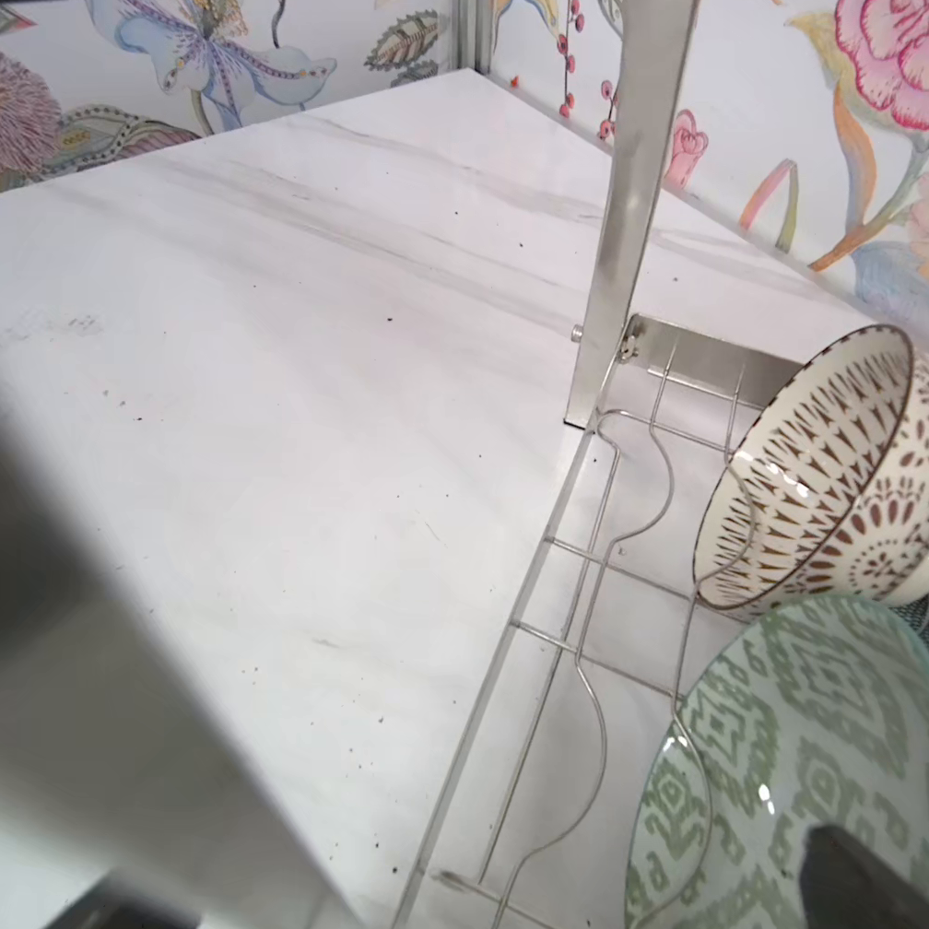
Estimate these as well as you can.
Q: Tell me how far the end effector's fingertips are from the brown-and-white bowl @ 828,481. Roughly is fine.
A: roughly 24 centimeters
